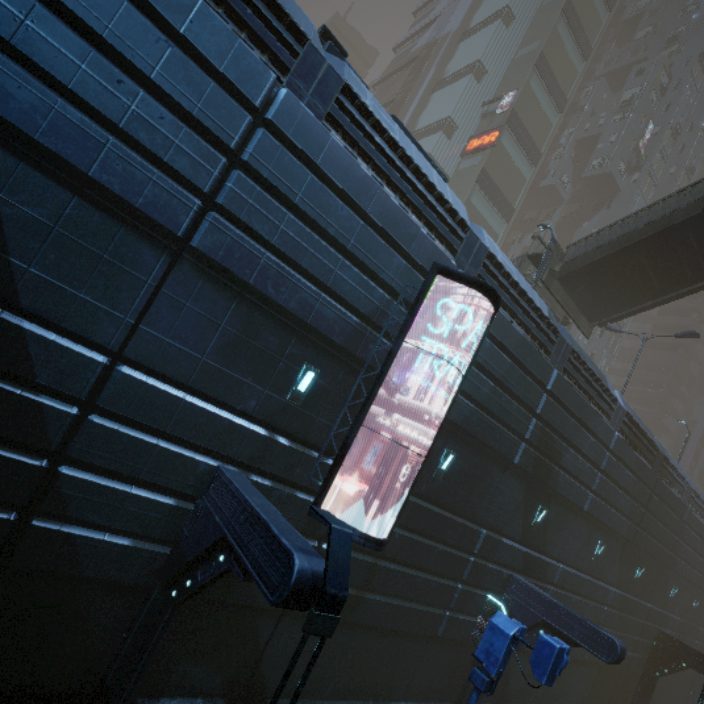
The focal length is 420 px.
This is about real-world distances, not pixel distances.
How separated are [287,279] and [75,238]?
3658mm

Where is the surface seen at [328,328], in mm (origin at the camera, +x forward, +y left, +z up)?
(9288, 529, 497)

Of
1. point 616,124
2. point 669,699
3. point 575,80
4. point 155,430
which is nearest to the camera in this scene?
point 155,430

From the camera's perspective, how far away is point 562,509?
16714 mm

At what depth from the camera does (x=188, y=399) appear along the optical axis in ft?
25.5

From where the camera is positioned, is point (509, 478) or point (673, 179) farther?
point (673, 179)

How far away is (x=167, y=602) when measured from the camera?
24.4ft

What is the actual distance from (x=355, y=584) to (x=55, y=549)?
700 cm

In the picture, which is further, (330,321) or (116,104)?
(330,321)

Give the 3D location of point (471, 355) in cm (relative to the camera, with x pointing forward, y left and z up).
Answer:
(1147, -322, -14)

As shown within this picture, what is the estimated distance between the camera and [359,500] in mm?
10429

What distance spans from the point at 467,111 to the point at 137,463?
131ft

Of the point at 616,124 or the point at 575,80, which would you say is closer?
the point at 575,80

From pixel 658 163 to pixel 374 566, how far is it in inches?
2129

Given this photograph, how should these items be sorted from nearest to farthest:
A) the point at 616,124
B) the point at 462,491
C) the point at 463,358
the point at 463,358, the point at 462,491, the point at 616,124

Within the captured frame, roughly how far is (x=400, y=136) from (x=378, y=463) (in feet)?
27.2

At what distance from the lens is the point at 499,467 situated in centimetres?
1394

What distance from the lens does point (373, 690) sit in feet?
39.1

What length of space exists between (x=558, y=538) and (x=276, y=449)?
45.4 ft

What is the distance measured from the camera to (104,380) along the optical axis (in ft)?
24.0

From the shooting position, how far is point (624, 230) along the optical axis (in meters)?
18.7

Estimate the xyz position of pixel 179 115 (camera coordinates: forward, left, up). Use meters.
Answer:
(7.30, 2.95, 4.02)

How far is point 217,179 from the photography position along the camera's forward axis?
765cm
